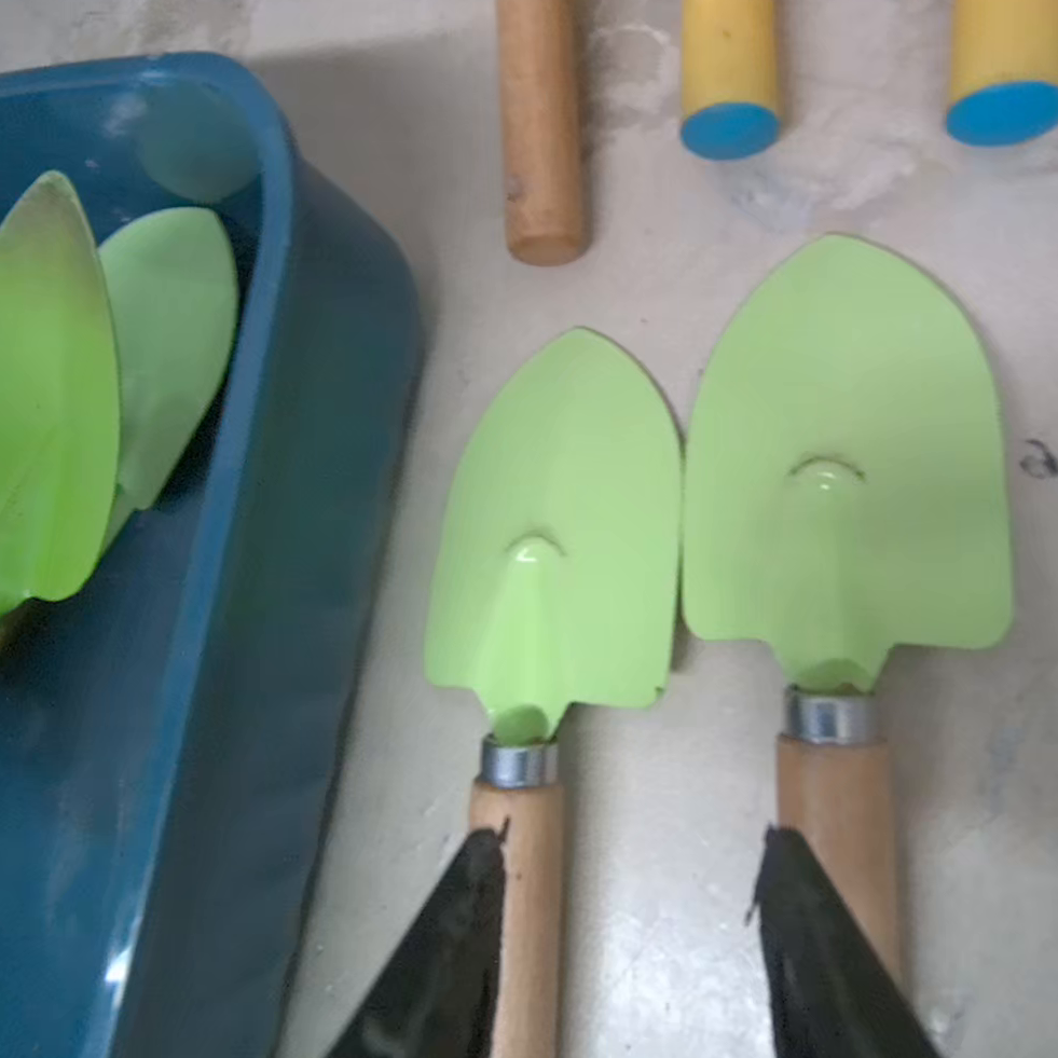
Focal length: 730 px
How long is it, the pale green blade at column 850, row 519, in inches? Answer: 4.0 in
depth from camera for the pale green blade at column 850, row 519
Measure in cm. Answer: 15.9 cm
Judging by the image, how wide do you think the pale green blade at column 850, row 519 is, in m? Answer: 0.072 m
